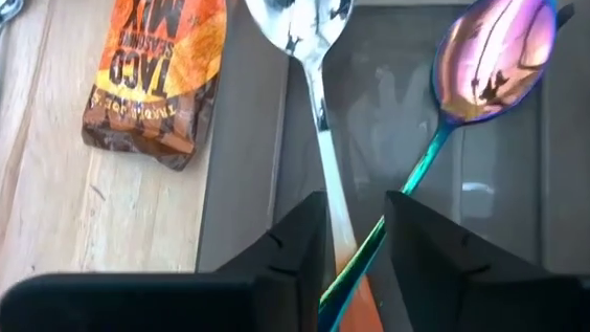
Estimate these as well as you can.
If you walked around to the far side and faced the camera, would the silver spoon near column 300, row 18 be on your right or left relative to the iridescent purple spoon near column 497, row 43? -> right
A gripper sweeps horizontally across the image from the left edge to the right edge. Which does it pass first, the silver spoon near column 300, row 18 or the iridescent purple spoon near column 497, row 43? -> the silver spoon
